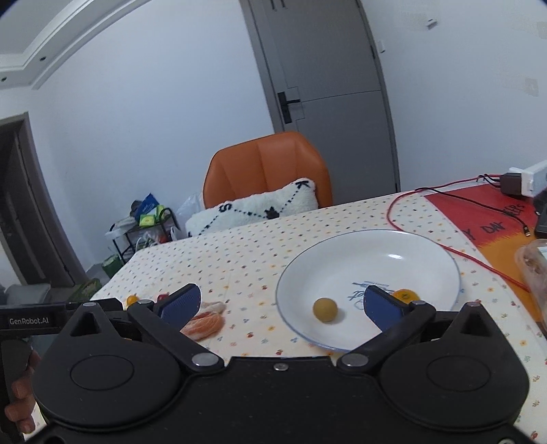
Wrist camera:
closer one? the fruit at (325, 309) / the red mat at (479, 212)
The fruit.
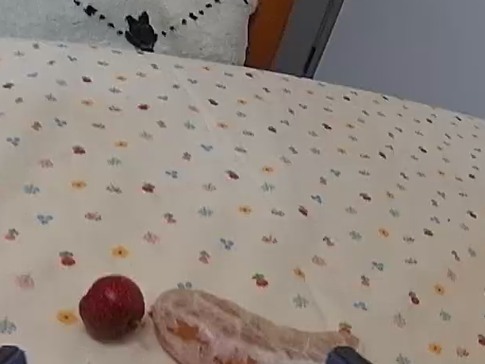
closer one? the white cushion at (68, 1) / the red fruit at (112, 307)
The red fruit.
